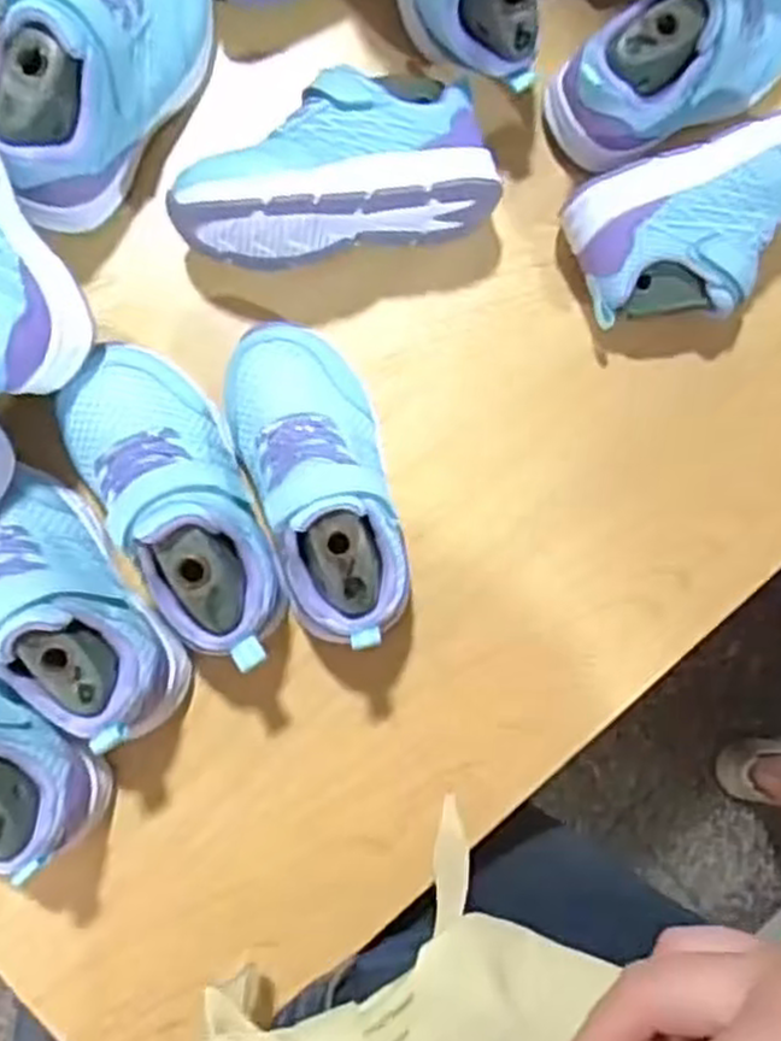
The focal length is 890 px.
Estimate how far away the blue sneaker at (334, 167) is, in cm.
42.8
